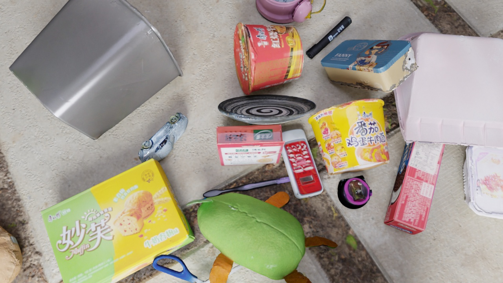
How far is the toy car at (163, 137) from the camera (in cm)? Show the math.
Edges: (141, 162), (187, 118)
Real size ≈ 12.0 cm
Apparent size = sqrt((187 - 141)^2 + (162 - 118)^2) = 64 px
Focal length ≈ 360 px
Depth = focal length * real size / apparent size = 360 * 12.0 / 64 = 67.5 cm
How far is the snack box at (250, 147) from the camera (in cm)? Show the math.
Edges: (216, 145), (283, 143)
Real size ≈ 12.0 cm
Apparent size = sqrt((283 - 216)^2 + (145 - 143)^2) = 67 px
Depth = focal length * real size / apparent size = 360 * 12.0 / 67 = 64.5 cm
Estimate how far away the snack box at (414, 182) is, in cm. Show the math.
Edges: (426, 142), (402, 231)
Real size ≈ 16.8 cm
Apparent size = sqrt((426 - 402)^2 + (231 - 142)^2) = 92 px
Depth = focal length * real size / apparent size = 360 * 16.8 / 92 = 65.7 cm
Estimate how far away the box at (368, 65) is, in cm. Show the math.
Edges: (322, 65), (417, 65)
Real size ≈ 18.3 cm
Apparent size = 417 - 322 = 95 px
Depth = focal length * real size / apparent size = 360 * 18.3 / 95 = 69.3 cm
